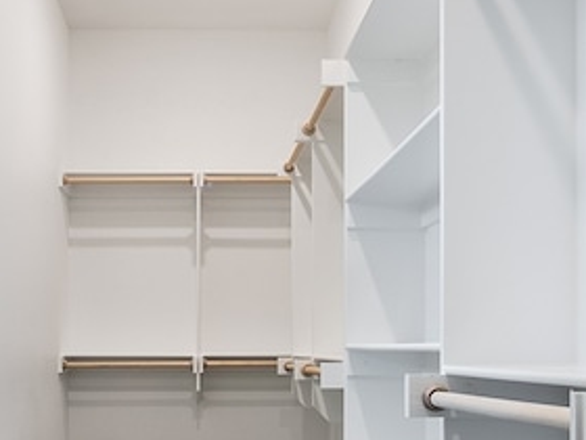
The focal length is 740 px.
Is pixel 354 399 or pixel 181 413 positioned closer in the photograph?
pixel 354 399

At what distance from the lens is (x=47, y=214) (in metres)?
3.38

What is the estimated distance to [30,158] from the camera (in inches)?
120

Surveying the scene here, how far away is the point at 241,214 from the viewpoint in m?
4.03

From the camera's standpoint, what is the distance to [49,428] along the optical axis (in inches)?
129

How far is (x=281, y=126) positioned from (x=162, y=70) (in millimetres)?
722

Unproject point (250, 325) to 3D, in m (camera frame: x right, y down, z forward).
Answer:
(-0.24, 0.58, 3.98)

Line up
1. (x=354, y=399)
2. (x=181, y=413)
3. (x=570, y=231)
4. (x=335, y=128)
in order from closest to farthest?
(x=570, y=231)
(x=354, y=399)
(x=335, y=128)
(x=181, y=413)

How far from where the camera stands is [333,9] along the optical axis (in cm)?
392

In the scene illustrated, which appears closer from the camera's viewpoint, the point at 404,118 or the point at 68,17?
the point at 404,118

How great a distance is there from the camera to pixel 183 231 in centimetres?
399

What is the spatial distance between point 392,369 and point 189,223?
83.9 inches

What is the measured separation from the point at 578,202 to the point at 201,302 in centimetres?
276

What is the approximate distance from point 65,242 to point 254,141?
116cm

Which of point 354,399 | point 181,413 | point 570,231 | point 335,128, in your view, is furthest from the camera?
point 181,413

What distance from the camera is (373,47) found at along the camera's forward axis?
2118 mm

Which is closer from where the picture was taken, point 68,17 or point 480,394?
point 480,394

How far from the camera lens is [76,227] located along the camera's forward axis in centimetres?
391

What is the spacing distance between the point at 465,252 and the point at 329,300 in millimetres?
1610

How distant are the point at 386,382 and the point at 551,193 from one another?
2.90 feet

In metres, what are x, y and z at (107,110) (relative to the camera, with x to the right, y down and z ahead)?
(-1.02, -0.60, 4.00)

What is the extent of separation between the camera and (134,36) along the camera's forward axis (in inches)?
161

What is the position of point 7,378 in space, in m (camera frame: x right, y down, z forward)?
(-1.04, 0.57, 2.54)
